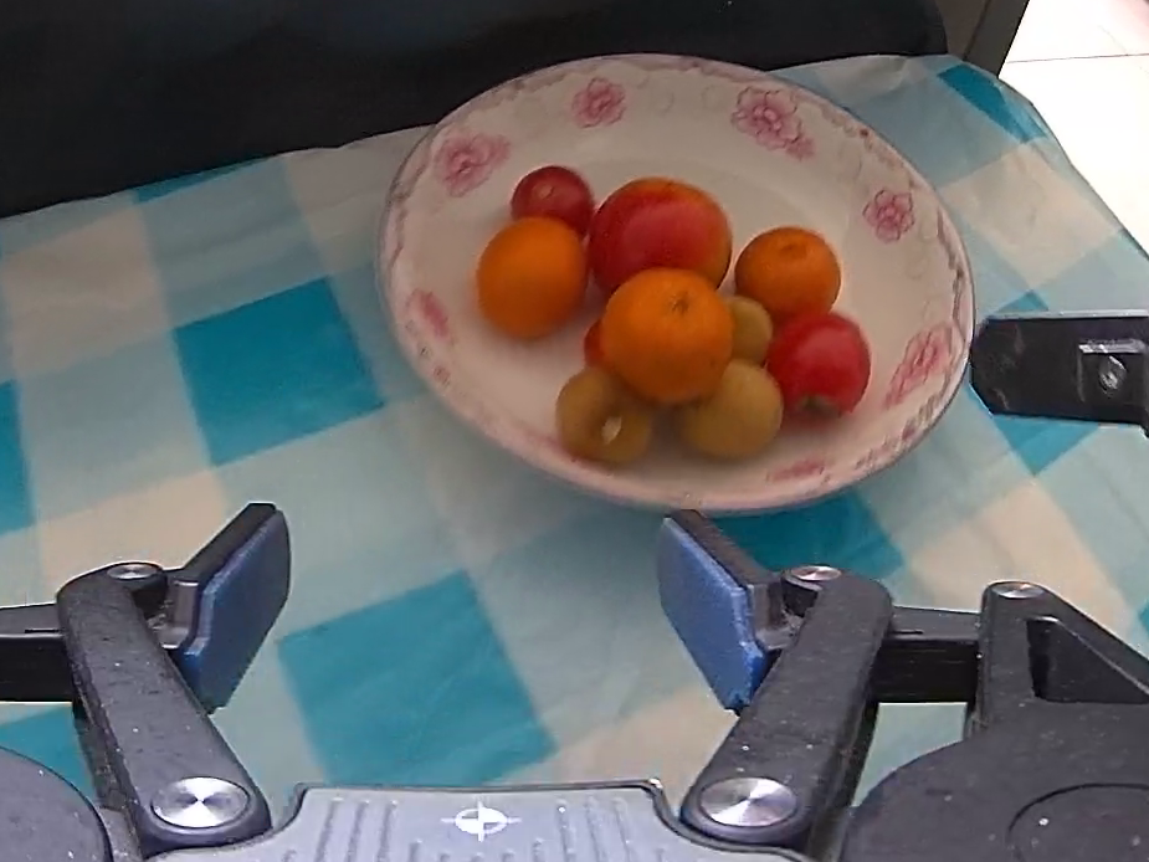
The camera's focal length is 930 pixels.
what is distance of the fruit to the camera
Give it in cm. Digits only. 22.4
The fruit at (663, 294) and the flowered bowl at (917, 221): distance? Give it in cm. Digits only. 11.7
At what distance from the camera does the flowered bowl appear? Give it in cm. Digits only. 28.1
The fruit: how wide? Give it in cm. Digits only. 3.4
